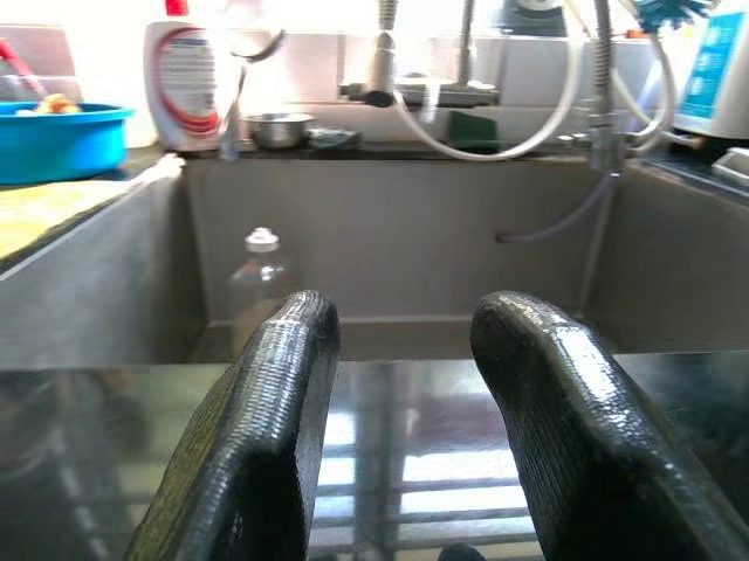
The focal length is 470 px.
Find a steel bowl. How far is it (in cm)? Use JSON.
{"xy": [276, 131], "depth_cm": 53.3}
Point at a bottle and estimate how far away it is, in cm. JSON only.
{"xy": [261, 285], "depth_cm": 47.9}
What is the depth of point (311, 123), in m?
0.558
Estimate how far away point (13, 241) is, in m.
0.269
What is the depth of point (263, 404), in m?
0.060
